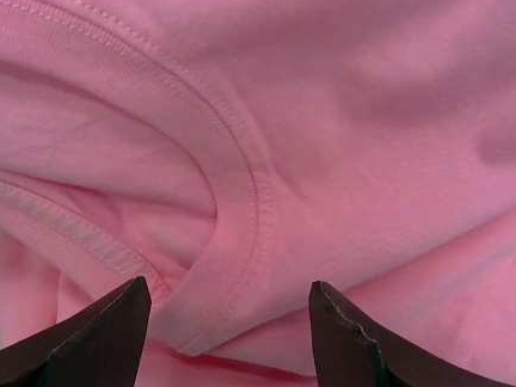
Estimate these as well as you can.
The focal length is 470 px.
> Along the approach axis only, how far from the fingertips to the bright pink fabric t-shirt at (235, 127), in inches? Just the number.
1.8
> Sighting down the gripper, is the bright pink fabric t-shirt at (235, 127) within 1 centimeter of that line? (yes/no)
No.
